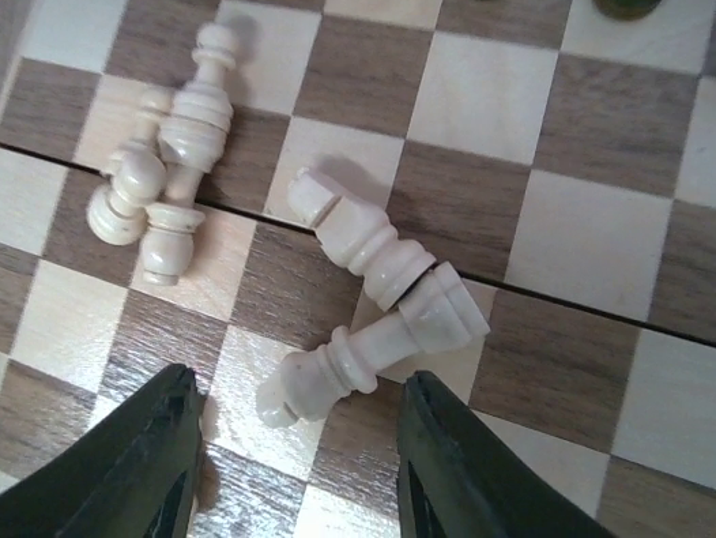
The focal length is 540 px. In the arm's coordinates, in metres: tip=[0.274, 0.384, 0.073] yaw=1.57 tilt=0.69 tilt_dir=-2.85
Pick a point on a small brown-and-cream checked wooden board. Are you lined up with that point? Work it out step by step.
Small brown-and-cream checked wooden board: pixel (615, 407)
Spot straight below the gripper: (328, 374)
Gap right in the image: about 0.061 m
Gap up in the image: about -0.008 m
Image right, in the arm's axes = (cos(yaw), sin(yaw)) = (cos(1.57), sin(1.57)) = (0.001, 1.000)
Image up, in the arm's axes = (-sin(yaw), cos(yaw)) = (-1.000, 0.001)
Move = gap right * image right + gap up * image up = 0.061 * (0.001, 1.000) + (-0.008) * (-1.000, 0.001) = (0.008, 0.061) m
New position = tip + move = (0.274, 0.384) + (0.008, 0.061) = (0.282, 0.445) m
Distance to move = sqrt(0.008^2 + 0.061^2) = 0.062 m
Lined up (within 0.02 m)? 0.062 >= 0.02, so no
